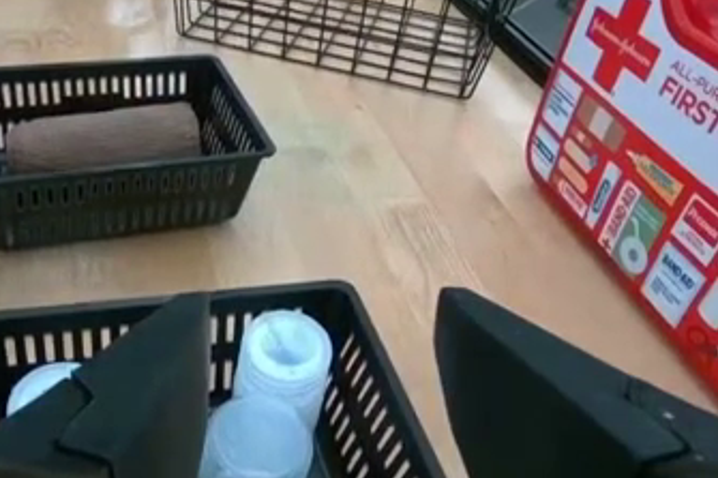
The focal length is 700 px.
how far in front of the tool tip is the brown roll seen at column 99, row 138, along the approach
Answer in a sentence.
To be level with the brown roll seen at column 99, row 138, the gripper must still advance 27.9 cm.

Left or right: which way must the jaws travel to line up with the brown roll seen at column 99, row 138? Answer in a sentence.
The lateral correction needed for the brown roll seen at column 99, row 138 is to the left.

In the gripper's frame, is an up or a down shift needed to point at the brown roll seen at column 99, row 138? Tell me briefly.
You'd move down.

